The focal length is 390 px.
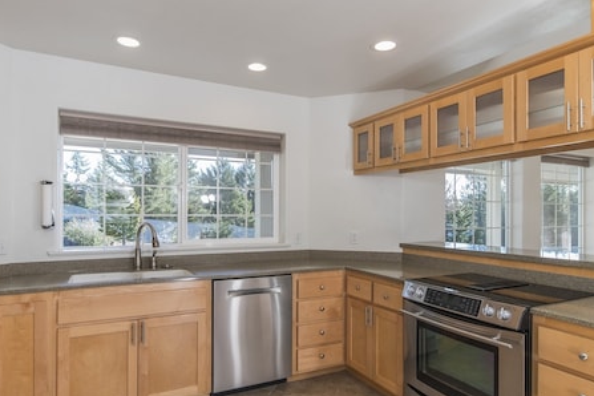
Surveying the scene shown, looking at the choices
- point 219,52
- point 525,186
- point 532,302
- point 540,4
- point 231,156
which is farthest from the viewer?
point 525,186

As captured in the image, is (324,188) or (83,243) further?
(324,188)

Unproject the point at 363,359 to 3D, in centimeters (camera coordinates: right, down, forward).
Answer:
(51, 125, 293)

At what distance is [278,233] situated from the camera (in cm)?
374

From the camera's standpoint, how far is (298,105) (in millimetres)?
3831

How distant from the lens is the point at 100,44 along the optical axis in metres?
2.66

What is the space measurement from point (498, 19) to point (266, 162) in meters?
2.18

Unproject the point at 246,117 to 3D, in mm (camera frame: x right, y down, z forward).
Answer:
(-461, -722, 3574)

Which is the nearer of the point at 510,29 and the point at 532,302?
the point at 532,302

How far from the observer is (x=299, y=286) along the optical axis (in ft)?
9.76

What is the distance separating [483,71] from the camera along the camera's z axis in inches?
132

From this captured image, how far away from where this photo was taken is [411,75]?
10.7 feet

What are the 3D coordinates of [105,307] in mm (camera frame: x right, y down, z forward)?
(-1174, 676, 2331)

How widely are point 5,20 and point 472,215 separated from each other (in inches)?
175

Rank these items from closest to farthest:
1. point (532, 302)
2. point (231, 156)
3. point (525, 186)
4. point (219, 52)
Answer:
point (532, 302) → point (219, 52) → point (231, 156) → point (525, 186)

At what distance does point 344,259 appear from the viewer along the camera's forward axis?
3654 mm

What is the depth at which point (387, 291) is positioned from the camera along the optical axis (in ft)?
8.89

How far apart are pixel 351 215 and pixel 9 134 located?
2.75 m

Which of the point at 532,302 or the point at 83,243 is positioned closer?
the point at 532,302

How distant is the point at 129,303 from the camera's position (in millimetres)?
2394

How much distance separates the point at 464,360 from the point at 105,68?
10.4 ft

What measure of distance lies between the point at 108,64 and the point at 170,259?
1.58m

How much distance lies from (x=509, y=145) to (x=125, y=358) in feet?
8.72
